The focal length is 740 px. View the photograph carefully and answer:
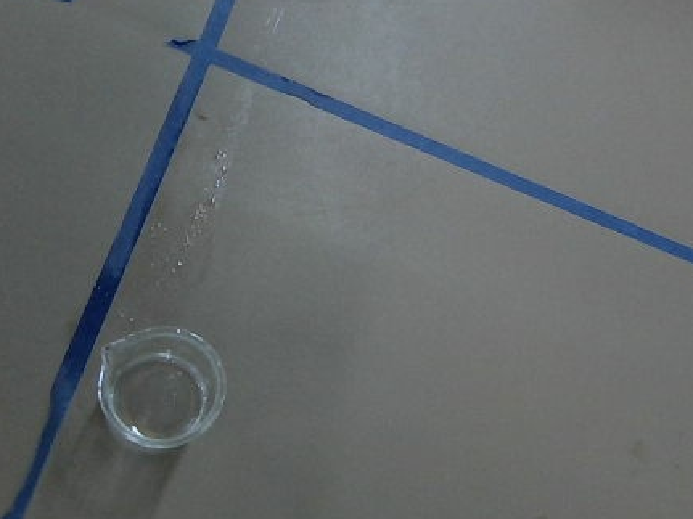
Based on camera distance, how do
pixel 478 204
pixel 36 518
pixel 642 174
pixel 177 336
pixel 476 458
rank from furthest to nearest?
pixel 642 174 → pixel 478 204 → pixel 476 458 → pixel 177 336 → pixel 36 518

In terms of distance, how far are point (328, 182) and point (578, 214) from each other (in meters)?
0.16

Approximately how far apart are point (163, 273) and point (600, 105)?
0.30 m

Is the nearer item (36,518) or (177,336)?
(36,518)

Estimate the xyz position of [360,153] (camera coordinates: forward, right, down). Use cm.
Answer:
(43.0, 0.9, -6.1)

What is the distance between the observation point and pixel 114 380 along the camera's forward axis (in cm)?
35.9

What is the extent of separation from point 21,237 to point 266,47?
0.17 m

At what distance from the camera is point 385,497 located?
380 millimetres

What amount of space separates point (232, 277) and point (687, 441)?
0.29 m

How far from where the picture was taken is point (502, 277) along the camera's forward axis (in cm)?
43.4

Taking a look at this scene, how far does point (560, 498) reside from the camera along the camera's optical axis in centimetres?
40.6

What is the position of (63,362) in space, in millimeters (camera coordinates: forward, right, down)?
(356, -132, 48)

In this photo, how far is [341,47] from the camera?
1.463 feet

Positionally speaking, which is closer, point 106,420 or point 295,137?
point 106,420

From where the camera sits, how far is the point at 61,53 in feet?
1.30

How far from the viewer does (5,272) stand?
0.36m

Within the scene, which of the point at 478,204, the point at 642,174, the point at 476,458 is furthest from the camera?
the point at 642,174

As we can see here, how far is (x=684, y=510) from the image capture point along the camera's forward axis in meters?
0.43

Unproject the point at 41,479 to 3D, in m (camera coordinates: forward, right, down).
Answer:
(0.340, -0.137, 0.099)

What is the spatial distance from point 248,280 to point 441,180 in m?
0.13

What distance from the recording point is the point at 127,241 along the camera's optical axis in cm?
38.0

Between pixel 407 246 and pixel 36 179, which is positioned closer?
pixel 36 179

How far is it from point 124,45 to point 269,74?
77 mm
